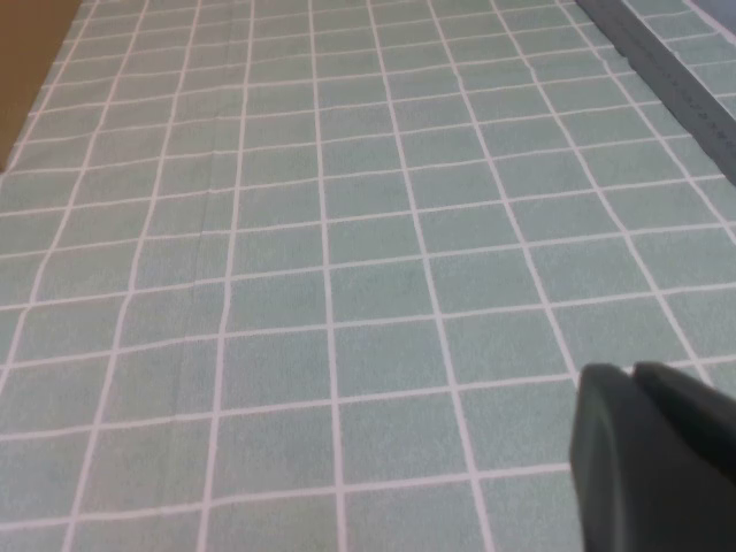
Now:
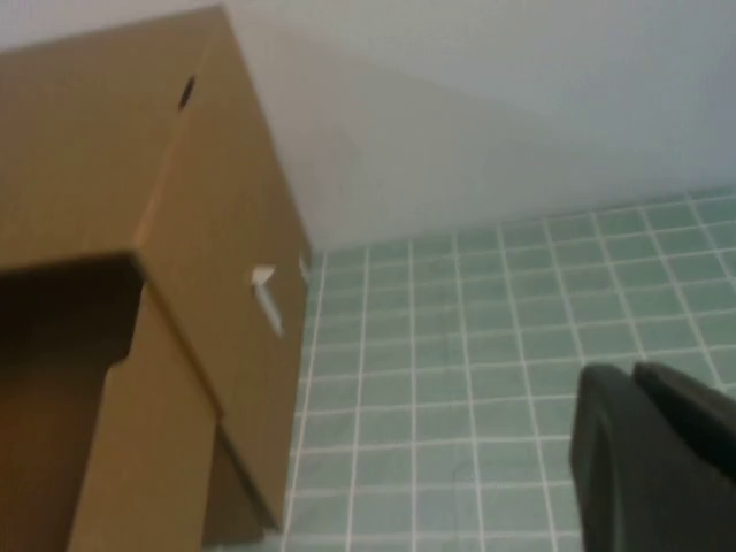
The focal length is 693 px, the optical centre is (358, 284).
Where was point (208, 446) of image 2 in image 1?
out of view
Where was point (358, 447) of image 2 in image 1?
[111, 103]
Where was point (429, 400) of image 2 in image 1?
[202, 66]
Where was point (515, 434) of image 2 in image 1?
[292, 78]
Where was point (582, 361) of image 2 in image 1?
[372, 26]
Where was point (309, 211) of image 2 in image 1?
out of view
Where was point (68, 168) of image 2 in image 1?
out of view
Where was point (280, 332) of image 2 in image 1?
out of view
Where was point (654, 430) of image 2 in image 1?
on the gripper
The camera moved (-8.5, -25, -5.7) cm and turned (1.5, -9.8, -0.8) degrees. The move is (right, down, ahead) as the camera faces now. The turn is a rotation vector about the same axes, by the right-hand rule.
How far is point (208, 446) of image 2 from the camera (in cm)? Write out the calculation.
Same point in image 1: out of view, so can't triangulate
Depth ≈ 42.3 cm
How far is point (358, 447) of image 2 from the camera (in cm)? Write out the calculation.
Same point in image 1: (111, 103)
Lens distortion: small
Without the rotation = (111, 103) rotated by (-1.5, 9.8, 0.8) degrees = (241, 127)
Shift in y = 127 − 447 = -320 px
Pixels from centre = 127 − 284 = -157 px
Depth = (focal length × move down − pixels from centre × move ahead) ÷ shift = (693 × (-25) − (-157) × (-5.7)) ÷ (-320) = (-17325 − 894.9) ÷ (-320) = -18219.9 ÷ (-320) = 56.9 cm
